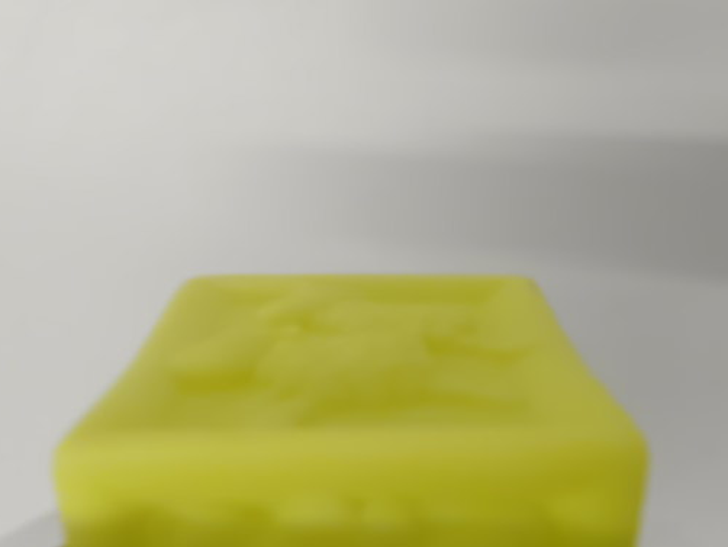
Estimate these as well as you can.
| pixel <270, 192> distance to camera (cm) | 32.6 |
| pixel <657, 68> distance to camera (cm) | 31.1 |
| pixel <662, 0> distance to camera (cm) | 30.3 |
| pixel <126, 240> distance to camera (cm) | 33.2 |
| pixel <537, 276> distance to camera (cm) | 33.6 |
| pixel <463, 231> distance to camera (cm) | 33.1 |
